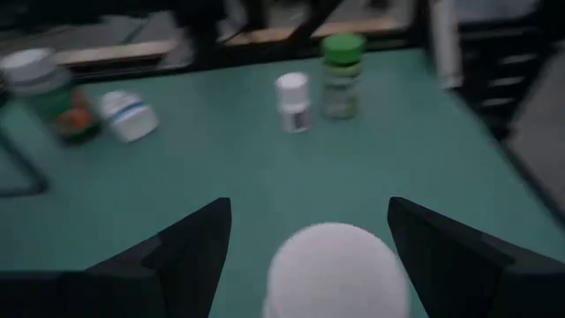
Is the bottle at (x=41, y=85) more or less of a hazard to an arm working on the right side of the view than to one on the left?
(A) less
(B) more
(A)
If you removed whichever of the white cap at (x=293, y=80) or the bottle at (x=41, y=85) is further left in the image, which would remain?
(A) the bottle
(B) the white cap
(B)
